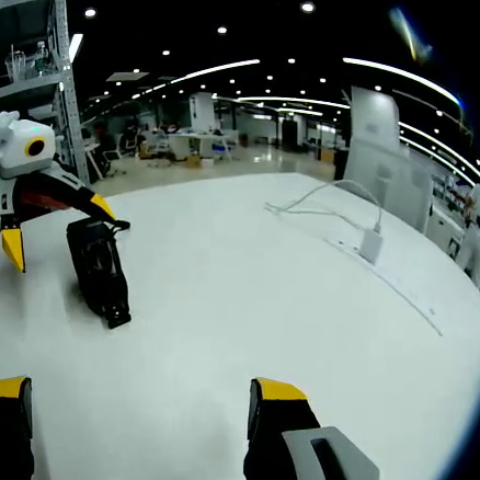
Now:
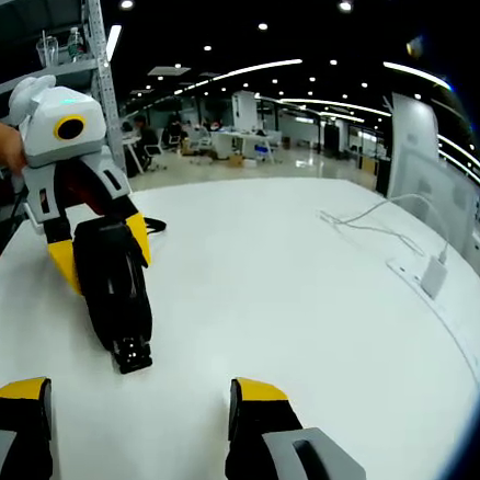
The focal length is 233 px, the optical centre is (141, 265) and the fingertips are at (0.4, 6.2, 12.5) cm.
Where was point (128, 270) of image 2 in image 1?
[108, 254]
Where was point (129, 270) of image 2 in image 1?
[109, 254]
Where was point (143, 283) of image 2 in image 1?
[119, 263]
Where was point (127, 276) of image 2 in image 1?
[109, 257]
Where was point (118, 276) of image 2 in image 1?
[104, 255]
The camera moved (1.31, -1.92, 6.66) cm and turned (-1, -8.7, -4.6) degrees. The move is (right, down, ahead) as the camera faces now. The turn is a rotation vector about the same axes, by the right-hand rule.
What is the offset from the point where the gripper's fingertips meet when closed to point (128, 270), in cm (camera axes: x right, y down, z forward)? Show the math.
In image 1: (108, 254)
Lens distortion: small
Without the rotation = (108, 254) rotated by (1, 8.7, 4.6) degrees = (145, 249)
Disparity in y = 249 - 270 = -21 px
Pixels from centre = 249 - 265 = -16 px
Depth = (focal length * move down - pixels from centre * move ahead) / disparity = (233 * (-1.92) - (-16) * 6.66) / (-21) = (-447.36 - (-106.56)) / (-21) = -340.8 / (-21) = 16.2 cm
Right of the camera = (x - centre x) * depth / focal length = (128 - 141) * 16.2 / 233 = -0.9 cm
Down from the camera = (y - centre y) * depth / focal length = (270 - 265) * 16.2 / 233 = 0.3 cm
Offset = (right, down, depth) - fingertips = (-0.9, 0.3, 16.2) - (0.4, 6.2, 12.5) = (-1.3, -5.9, 3.7) cm
Is that point where the fingertips would close? no
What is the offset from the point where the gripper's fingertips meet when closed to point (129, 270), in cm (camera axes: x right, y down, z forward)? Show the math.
In image 1: (109, 254)
Lens distortion: small
Without the rotation = (109, 254) rotated by (1, 8.7, 4.6) degrees = (146, 249)
Disparity in y = 249 - 270 = -21 px
Pixels from centre = 249 - 265 = -16 px
Depth = (focal length * move down - pixels from centre * move ahead) / disparity = (233 * (-1.92) - (-16) * 6.66) / (-21) = (-447.36 - (-106.56)) / (-21) = -340.8 / (-21) = 16.2 cm
Right of the camera = (x - centre x) * depth / focal length = (129 - 141) * 16.2 / 233 = -0.8 cm
Down from the camera = (y - centre y) * depth / focal length = (270 - 265) * 16.2 / 233 = 0.3 cm
Offset = (right, down, depth) - fingertips = (-0.8, 0.3, 16.2) - (0.4, 6.2, 12.5) = (-1.2, -5.9, 3.7) cm
Is that point where the fingertips would close? no
